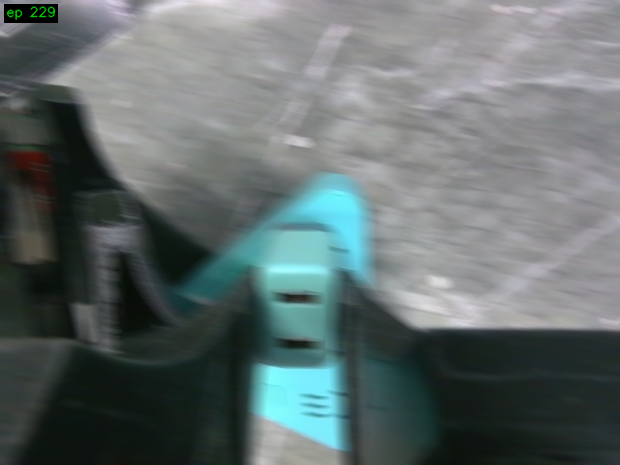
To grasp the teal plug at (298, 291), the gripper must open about 2.4cm.
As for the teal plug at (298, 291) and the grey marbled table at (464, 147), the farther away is the grey marbled table.
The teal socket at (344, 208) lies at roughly 16.0cm from the camera.
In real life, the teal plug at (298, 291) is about 5.3cm long.
